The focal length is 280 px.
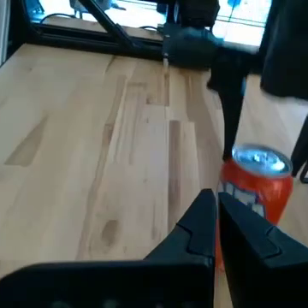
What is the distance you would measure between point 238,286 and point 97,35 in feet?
2.263

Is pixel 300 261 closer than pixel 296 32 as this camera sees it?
Yes

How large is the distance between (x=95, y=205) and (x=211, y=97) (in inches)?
12.92

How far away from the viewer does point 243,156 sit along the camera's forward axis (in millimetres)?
244

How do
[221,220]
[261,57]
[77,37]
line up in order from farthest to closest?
[77,37]
[261,57]
[221,220]

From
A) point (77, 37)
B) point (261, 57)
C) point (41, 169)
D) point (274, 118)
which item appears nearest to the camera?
point (261, 57)

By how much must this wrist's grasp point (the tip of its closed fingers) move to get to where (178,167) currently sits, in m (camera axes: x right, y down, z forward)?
(0.010, 0.000, 0.299)

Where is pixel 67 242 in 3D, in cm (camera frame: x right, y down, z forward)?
(-9.2, 9.6, 31.5)

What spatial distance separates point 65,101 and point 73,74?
0.309ft

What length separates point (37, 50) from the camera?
2.053ft

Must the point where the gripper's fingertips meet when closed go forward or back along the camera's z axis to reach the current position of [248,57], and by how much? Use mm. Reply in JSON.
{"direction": "forward", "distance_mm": 99}

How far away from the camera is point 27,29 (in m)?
0.631

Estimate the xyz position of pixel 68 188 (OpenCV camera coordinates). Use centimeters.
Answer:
(-10.6, 4.4, 36.7)

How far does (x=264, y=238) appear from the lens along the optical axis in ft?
0.209

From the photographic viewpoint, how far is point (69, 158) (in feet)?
1.330

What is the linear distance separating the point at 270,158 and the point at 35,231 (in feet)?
0.855

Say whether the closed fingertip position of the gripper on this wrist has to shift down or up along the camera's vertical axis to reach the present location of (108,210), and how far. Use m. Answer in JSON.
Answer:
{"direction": "down", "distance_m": 0.049}

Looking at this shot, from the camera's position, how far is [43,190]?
36.3cm

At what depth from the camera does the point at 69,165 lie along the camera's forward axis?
39.5cm

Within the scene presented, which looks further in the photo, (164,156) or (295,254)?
(164,156)

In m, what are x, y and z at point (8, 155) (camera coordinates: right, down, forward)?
(-0.192, 0.002, 0.401)

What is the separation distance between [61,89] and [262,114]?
381mm

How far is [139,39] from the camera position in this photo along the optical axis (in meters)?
0.679

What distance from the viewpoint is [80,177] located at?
38.1 centimetres

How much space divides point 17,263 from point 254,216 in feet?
0.944

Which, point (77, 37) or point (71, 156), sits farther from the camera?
point (77, 37)

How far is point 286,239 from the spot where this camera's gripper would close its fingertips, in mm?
44
